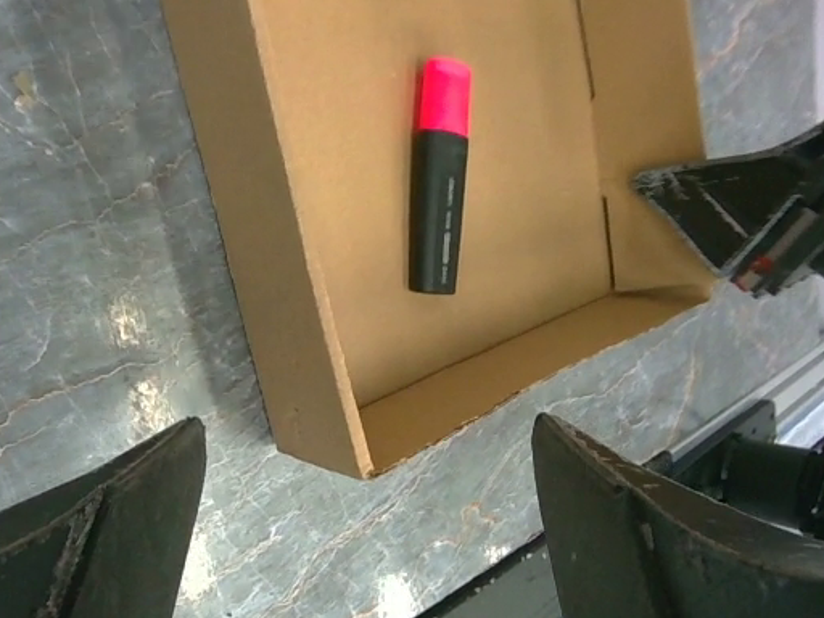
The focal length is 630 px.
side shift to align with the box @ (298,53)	28 mm to the left
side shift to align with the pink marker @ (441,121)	32 mm to the right
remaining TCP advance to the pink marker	175 mm
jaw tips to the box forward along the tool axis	170 mm
